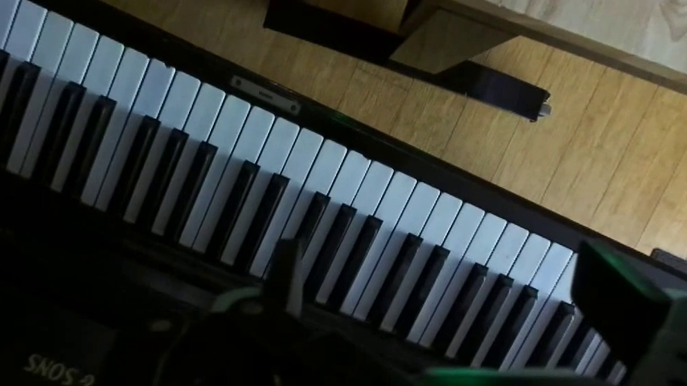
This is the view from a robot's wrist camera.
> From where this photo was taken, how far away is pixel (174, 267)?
about 17.0 in
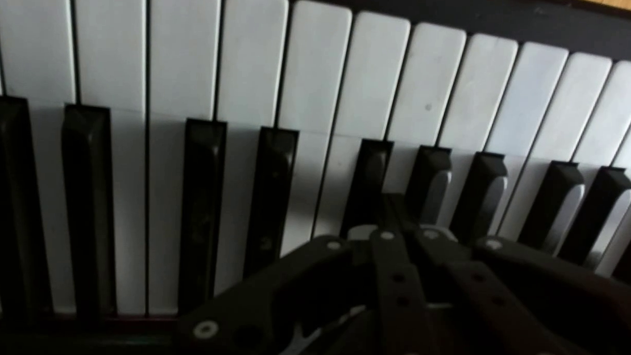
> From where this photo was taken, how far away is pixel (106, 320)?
about 6.5 in
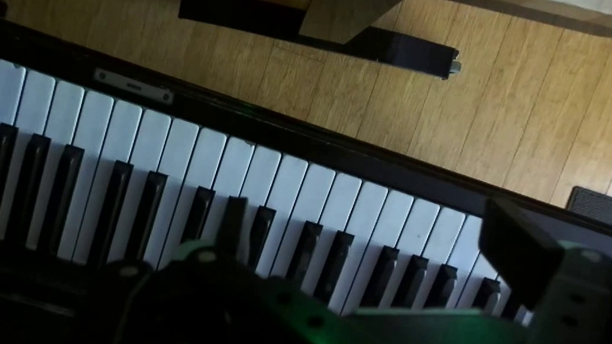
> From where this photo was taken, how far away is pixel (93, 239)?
about 13.7 in
